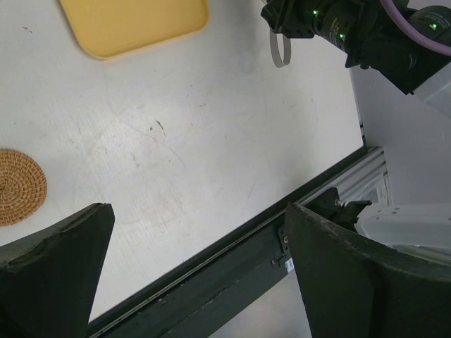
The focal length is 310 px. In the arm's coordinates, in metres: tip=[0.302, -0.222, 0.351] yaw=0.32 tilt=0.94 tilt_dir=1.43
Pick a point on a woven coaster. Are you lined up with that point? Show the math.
Woven coaster: at (1, 181)
Spot straight below the gripper: (80, 172)
Offset right in the image ≈ -0.095 m
Offset up in the image ≈ -0.007 m
Image right, in the arm's axes = (cos(yaw), sin(yaw)) = (cos(0.32), sin(0.32)) = (0.949, 0.315)
Image up, in the arm's axes = (-sin(yaw), cos(yaw)) = (-0.315, 0.949)
Move = offset right * image right + offset up * image up = -0.095 * (0.949, 0.315) + (-0.007) * (-0.315, 0.949) = (-0.088, -0.037) m
New position = tip + move = (0.302, -0.222) + (-0.088, -0.037) = (0.214, -0.259) m
Distance to move = sqrt((-0.088)^2 + (-0.037)^2) = 0.095 m
Lined up (within 0.02 m)? 0.095 >= 0.02, so no
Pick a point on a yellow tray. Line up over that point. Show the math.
Yellow tray: at (118, 26)
Spot straight below the gripper: (80, 172)
Offset right in the image ≈ 0.054 m
Offset up in the image ≈ 0.210 m
Image right, in the arm's axes = (cos(yaw), sin(yaw)) = (cos(0.32), sin(0.32)) = (0.949, 0.315)
Image up, in the arm's axes = (-sin(yaw), cos(yaw)) = (-0.315, 0.949)
Move = offset right * image right + offset up * image up = 0.054 * (0.949, 0.315) + 0.210 * (-0.315, 0.949) = (-0.015, 0.216) m
New position = tip + move = (0.302, -0.222) + (-0.015, 0.216) = (0.287, -0.006) m
Distance to move = sqrt((-0.015)^2 + 0.216^2) = 0.217 m
Already lined up (within 0.02 m)? 0.217 >= 0.02, so no
